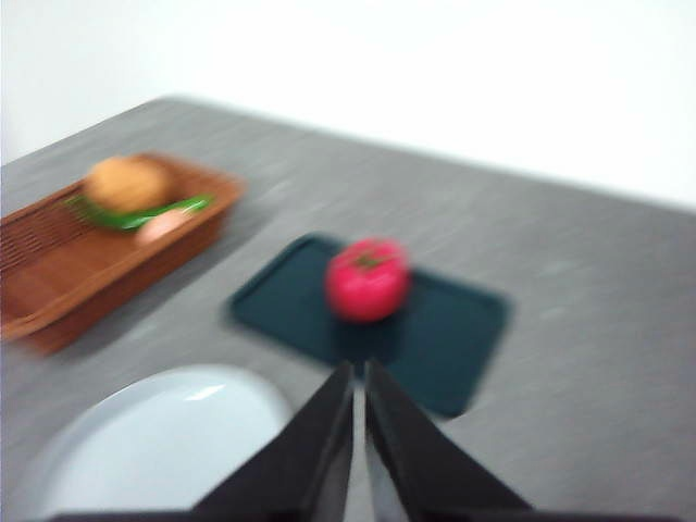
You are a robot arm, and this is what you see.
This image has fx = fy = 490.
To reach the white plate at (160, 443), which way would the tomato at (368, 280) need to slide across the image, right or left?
Left

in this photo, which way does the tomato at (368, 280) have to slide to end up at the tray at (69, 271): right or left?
Left

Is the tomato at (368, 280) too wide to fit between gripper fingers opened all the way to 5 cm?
Yes

